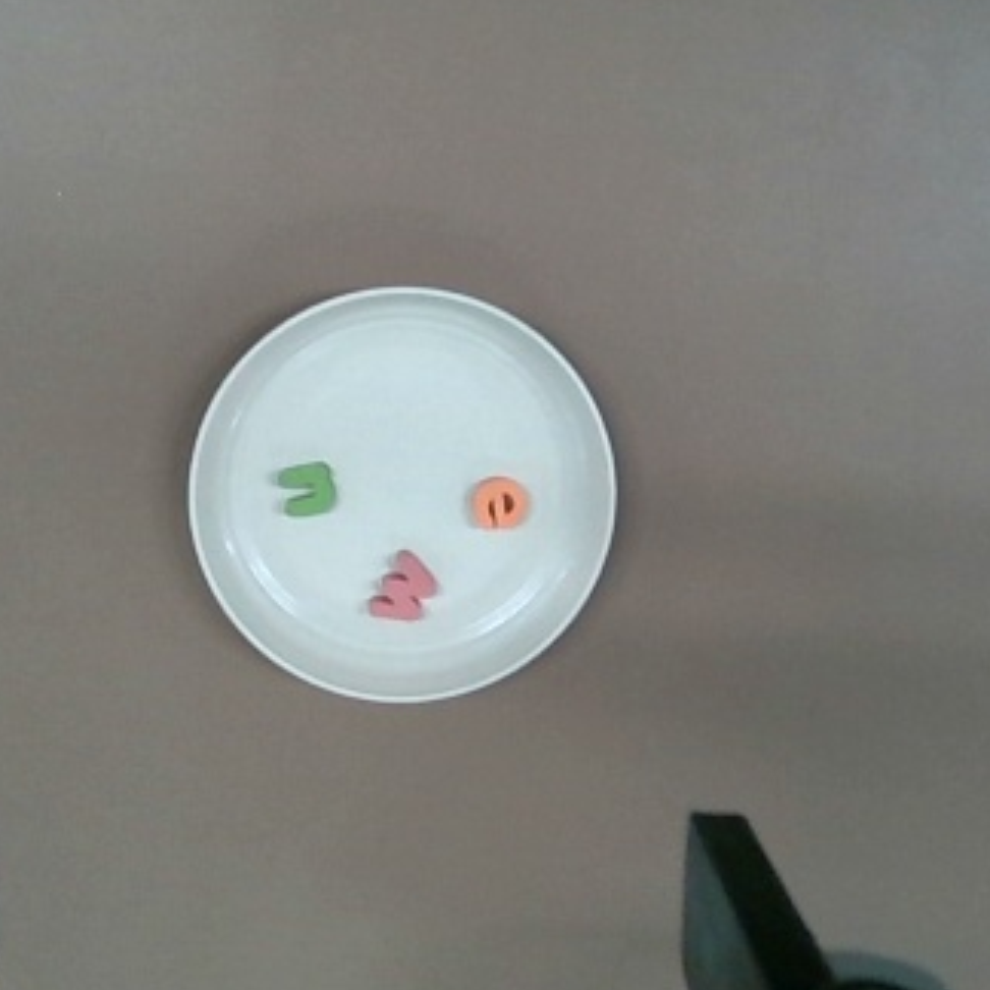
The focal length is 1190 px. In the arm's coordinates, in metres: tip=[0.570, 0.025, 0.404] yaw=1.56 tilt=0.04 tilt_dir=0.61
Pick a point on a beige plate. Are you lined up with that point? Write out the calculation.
Beige plate: at (401, 359)
Going straight down, the gripper lands at: (376, 411)
Error right in the image: about 0.012 m
Error up in the image: about 0.024 m
Image right, in the arm's axes = (cos(yaw), sin(yaw)) = (cos(1.56), sin(1.56)) = (0.011, 1.000)
Image up, in the arm's axes = (-sin(yaw), cos(yaw)) = (-1.000, 0.011)
Move = error right * image right + error up * image up = 0.012 * (0.011, 1.000) + 0.024 * (-1.000, 0.011) = (-0.024, 0.012) m
Target = tip + move = (0.570, 0.025) + (-0.024, 0.012) = (0.546, 0.037) m
Distance to move = sqrt((-0.024)^2 + 0.012^2) = 0.027 m
Lined up (within 0.02 m)? 0.027 >= 0.02, so no
